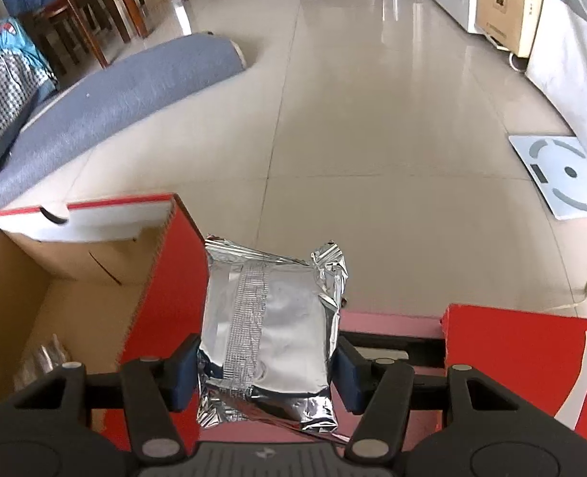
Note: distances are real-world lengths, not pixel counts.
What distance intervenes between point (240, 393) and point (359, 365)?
0.04 m

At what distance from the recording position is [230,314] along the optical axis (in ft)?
0.43

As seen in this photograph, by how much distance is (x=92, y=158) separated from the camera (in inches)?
37.35

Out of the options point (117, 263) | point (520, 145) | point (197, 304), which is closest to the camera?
point (197, 304)

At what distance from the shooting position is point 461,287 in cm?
55.7

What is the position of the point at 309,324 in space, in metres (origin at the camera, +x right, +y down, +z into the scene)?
(0.006, 0.032, 0.130)

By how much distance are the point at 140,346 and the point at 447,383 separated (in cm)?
14.8

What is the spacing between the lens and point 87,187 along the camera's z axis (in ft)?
2.86

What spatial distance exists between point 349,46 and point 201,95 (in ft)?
1.80

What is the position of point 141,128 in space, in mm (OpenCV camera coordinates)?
(-460, -343, 988)

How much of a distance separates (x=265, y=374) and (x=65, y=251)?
26.5 cm

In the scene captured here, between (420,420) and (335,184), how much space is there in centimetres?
56.5

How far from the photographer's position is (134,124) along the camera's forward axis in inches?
39.59

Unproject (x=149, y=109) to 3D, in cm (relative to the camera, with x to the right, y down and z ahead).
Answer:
(-44.0, -40.8, 100.1)

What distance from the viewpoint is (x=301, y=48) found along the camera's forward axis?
3.812 ft

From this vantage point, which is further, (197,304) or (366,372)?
(197,304)

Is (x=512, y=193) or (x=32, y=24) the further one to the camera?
(x=32, y=24)

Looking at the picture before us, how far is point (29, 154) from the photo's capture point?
902 mm

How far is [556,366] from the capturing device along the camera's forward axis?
181 mm

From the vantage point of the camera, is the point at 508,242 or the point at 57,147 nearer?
the point at 508,242

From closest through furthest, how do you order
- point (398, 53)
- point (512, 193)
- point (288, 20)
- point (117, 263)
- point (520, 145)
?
1. point (117, 263)
2. point (512, 193)
3. point (520, 145)
4. point (398, 53)
5. point (288, 20)

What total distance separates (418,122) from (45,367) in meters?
0.88

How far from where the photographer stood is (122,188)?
0.83 m
